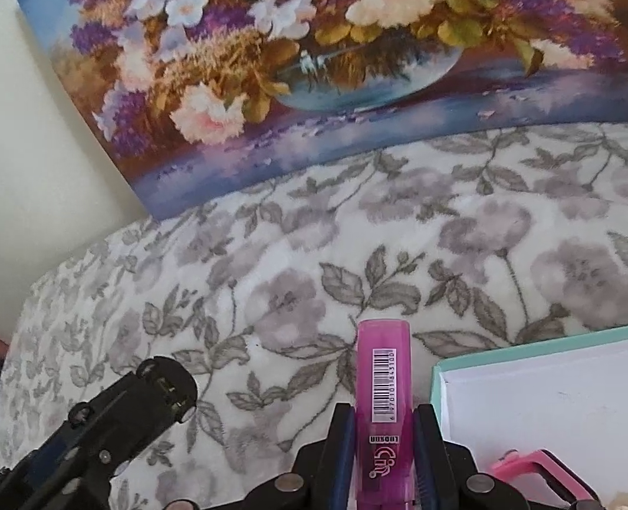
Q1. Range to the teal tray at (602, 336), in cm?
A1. About 13.8 cm from the camera.

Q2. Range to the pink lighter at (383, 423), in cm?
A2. About 11.0 cm from the camera.

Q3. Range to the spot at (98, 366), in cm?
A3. About 34.8 cm from the camera.

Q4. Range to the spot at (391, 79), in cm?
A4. About 29.1 cm from the camera.

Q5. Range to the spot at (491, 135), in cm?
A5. About 29.5 cm from the camera.

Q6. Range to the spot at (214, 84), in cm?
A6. About 31.9 cm from the camera.

